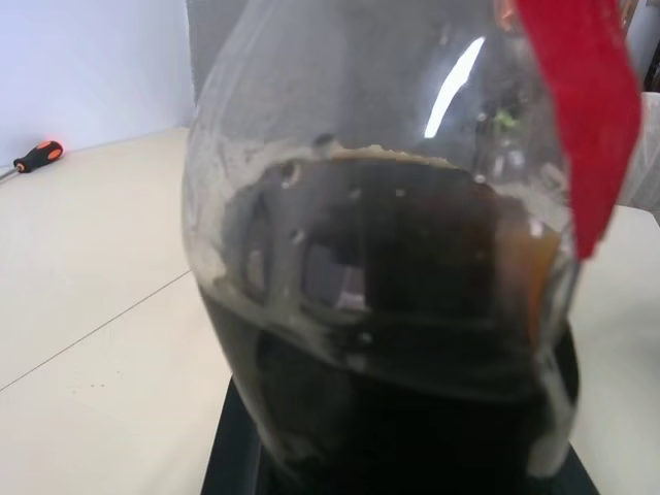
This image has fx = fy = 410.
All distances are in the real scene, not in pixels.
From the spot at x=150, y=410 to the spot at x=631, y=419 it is 27.7 centimeters.
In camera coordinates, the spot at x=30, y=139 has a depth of 58.0 centimeters.
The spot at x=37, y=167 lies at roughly 54.1 centimeters from the camera.
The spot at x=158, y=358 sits 25.6 centimeters from the camera.
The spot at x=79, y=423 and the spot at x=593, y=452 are 27.2 centimeters apart.
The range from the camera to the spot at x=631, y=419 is 23.6 centimeters.
